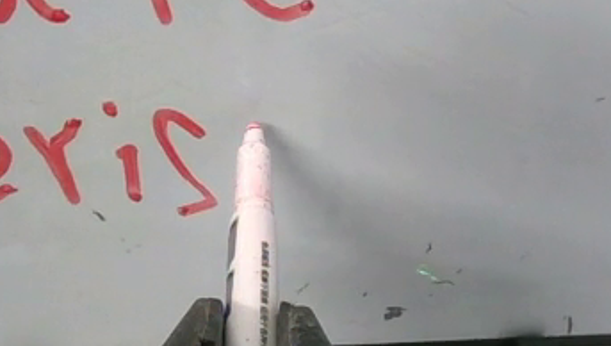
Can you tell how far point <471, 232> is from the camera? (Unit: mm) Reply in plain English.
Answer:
Point <471, 232> appears at a camera distance of 217 millimetres.
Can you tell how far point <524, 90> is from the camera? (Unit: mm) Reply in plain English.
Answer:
Point <524, 90> appears at a camera distance of 190 millimetres.
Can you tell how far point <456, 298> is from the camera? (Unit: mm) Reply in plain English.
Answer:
Point <456, 298> appears at a camera distance of 232 millimetres.
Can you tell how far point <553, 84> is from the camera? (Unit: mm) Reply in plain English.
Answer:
Point <553, 84> appears at a camera distance of 190 millimetres.
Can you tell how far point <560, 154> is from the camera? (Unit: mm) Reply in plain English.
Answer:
Point <560, 154> appears at a camera distance of 203 millimetres.
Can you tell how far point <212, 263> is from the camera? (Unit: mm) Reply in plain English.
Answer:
Point <212, 263> appears at a camera distance of 215 millimetres.
